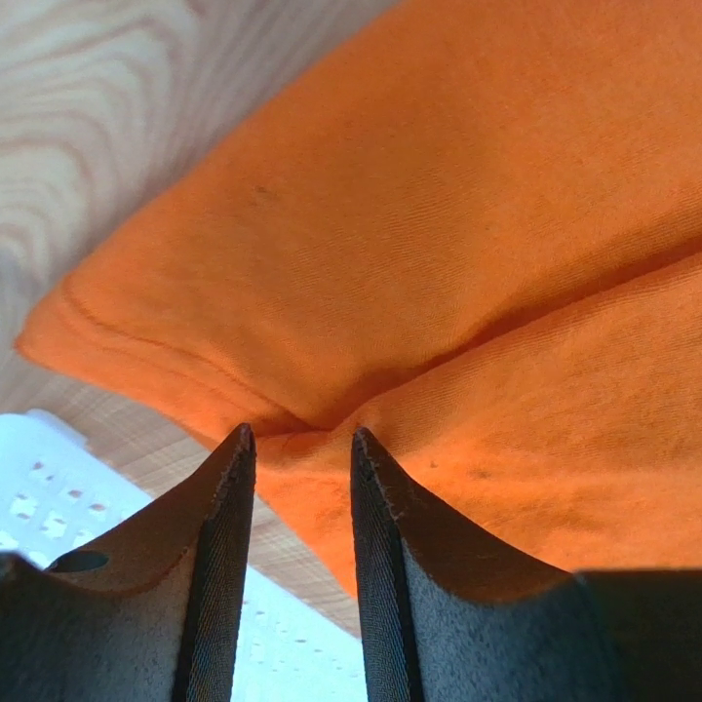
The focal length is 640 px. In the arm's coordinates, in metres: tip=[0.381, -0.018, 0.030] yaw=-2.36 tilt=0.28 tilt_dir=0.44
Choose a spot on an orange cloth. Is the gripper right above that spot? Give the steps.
Orange cloth: pixel (552, 263)
Going straight down, the gripper lands at: (312, 407)
Error right in the image ≈ 0.044 m
Error up in the image ≈ 0.048 m
Image right, in the arm's axes = (cos(yaw), sin(yaw)) = (cos(-2.36), sin(-2.36)) = (-0.710, -0.704)
Image up, in the arm's axes = (-sin(yaw), cos(yaw)) = (0.704, -0.710)
Move = error right × image right + error up × image up = 0.044 × (-0.710, -0.704) + 0.048 × (0.704, -0.710) = (0.003, -0.065) m
New position = tip + move = (0.381, -0.018) + (0.003, -0.065) = (0.384, -0.083) m
Distance to move = √(0.003² + (-0.065)²) = 0.065 m
Lined up (within 0.02 m)? 0.065 ≥ 0.02, so no
